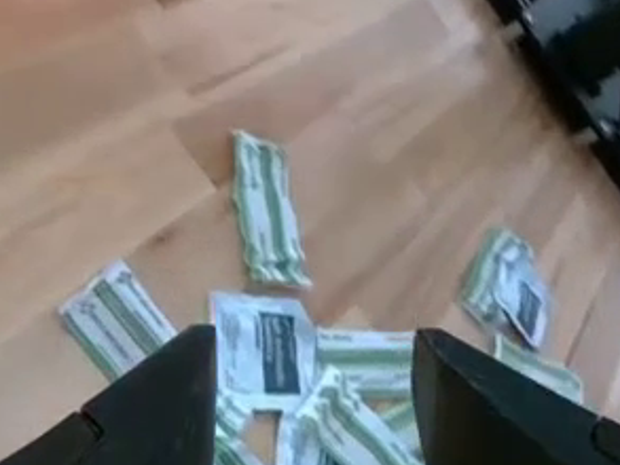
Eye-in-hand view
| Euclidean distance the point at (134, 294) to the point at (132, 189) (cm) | 4.9 |
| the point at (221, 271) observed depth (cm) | 31.2 |
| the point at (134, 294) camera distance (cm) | 27.9 |
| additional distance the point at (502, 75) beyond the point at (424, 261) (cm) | 15.8 |
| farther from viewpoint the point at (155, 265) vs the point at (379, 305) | point at (379, 305) |
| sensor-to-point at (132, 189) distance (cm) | 29.8 |
